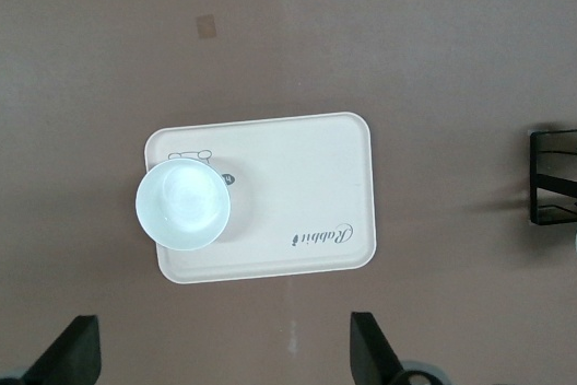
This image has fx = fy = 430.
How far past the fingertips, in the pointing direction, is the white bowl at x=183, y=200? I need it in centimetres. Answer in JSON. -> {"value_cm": 40.8}
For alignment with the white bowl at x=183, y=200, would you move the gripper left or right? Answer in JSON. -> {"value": "left"}
